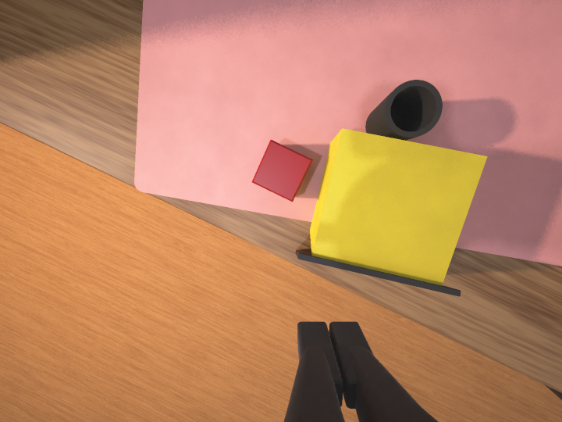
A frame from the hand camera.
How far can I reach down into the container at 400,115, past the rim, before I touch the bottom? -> 54 mm.
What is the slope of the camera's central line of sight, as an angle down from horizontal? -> 79°.
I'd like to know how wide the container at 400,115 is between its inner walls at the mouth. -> 30 mm.
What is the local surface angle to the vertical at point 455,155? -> 90°.
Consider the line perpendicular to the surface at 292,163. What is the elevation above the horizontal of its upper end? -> 90°.
